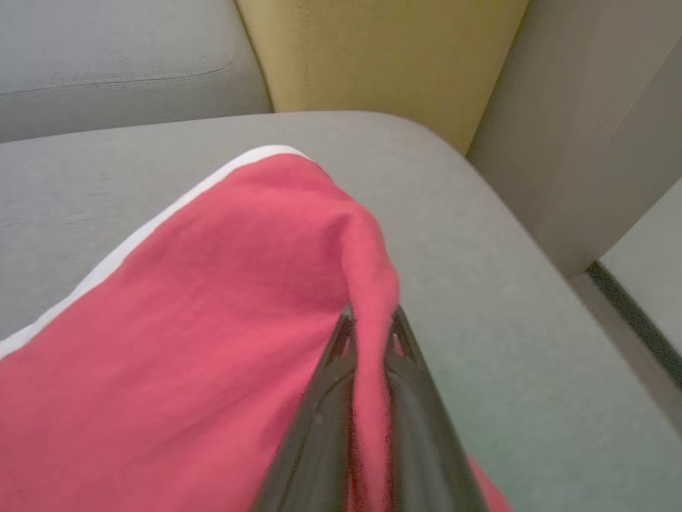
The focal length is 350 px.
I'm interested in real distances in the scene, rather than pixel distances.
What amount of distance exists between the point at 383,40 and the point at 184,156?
26.6 centimetres

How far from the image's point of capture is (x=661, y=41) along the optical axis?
1.069 ft

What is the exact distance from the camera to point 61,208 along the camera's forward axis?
23.2cm

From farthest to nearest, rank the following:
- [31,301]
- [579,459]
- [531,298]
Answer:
[531,298], [31,301], [579,459]

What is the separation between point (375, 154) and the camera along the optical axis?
1.002ft

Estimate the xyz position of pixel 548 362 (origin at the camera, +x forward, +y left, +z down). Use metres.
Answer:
(0.186, -0.118, 0.060)

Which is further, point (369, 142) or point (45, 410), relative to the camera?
point (369, 142)

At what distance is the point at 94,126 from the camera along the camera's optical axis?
0.443 metres

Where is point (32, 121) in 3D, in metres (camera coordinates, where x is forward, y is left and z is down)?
(0.423, 0.351, -0.153)

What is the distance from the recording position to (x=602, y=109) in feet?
1.307

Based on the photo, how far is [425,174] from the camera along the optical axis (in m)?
0.293

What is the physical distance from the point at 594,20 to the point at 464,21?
0.147 m

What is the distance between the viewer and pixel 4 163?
26.5 cm

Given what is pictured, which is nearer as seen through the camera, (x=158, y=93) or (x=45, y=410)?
(x=45, y=410)

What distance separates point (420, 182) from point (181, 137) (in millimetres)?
196

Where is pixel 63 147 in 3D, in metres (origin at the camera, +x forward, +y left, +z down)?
(0.280, 0.208, -0.081)

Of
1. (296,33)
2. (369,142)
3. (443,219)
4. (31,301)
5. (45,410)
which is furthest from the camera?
(296,33)

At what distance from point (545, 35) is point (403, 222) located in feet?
1.289

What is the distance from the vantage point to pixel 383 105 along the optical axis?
0.464 m

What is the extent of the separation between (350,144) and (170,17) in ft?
1.253

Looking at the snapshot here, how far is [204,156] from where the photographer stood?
28.0 cm

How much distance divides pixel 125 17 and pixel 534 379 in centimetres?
62.3

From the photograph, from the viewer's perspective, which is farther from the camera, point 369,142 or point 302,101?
point 302,101
